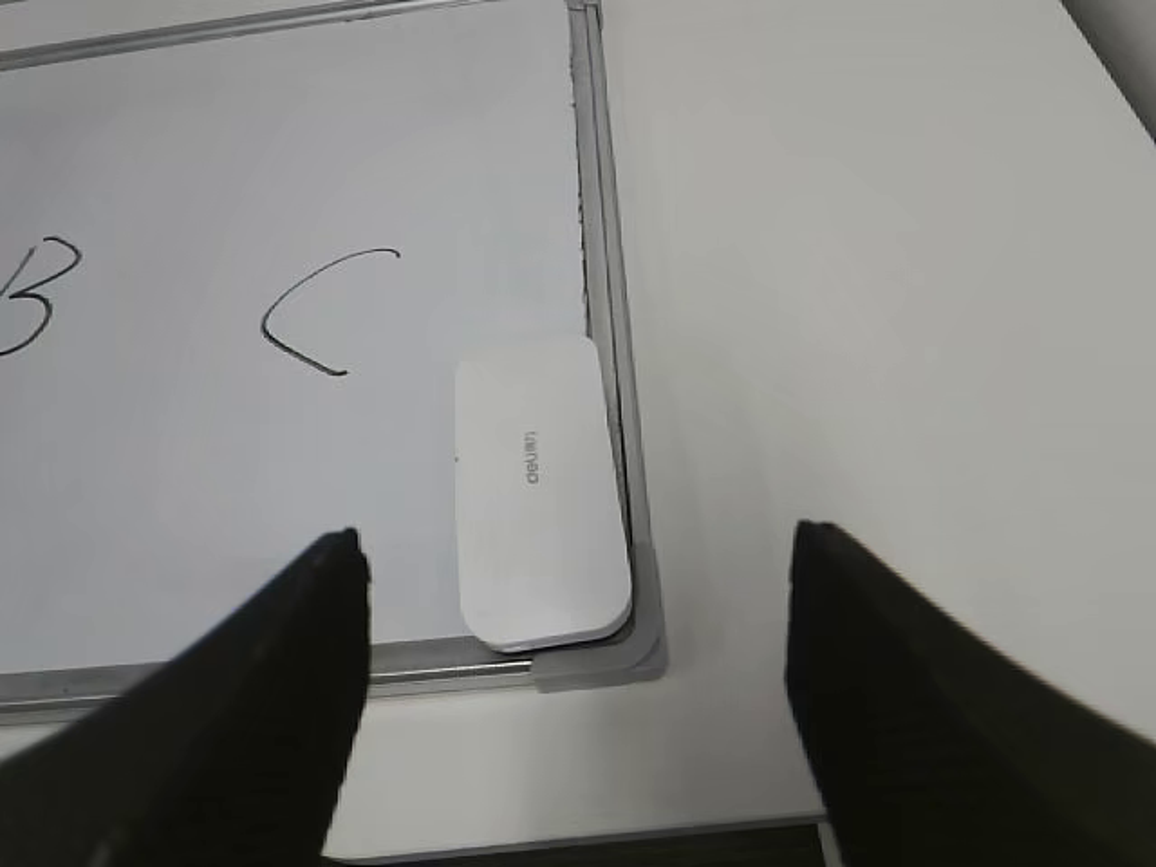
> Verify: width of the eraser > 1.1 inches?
Yes
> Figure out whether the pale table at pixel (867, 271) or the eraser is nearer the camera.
eraser
